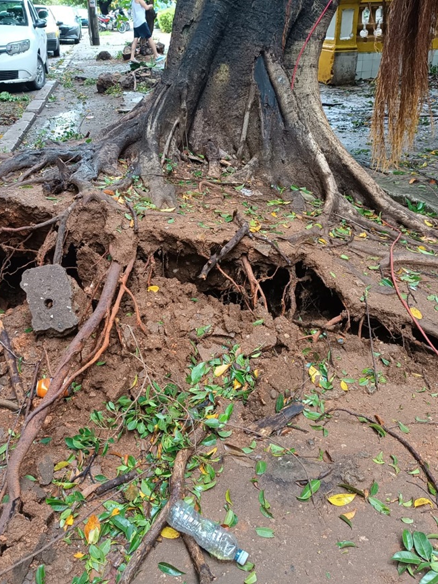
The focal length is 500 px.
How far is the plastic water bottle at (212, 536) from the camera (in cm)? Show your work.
Edges: (170, 507), (246, 561)
Real size ≈ 39.1 cm
Size in pixels = √((246 - 170)² + (561 - 507)²) = 93 px
Depth = focal length × real size / size in pixels = 500 × 39.1 / 93 = 210.2 cm
